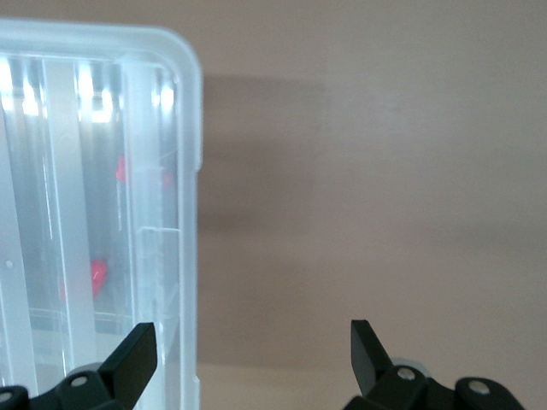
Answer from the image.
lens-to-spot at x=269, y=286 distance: 18.8 in.
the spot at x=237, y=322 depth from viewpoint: 19.4 in.
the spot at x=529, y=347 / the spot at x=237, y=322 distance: 17.1 in.
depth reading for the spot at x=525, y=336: 19.0 in.
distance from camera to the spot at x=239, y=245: 18.4 in.
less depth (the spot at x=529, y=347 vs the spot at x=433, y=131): The spot at x=433, y=131.
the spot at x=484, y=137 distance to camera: 16.6 in.
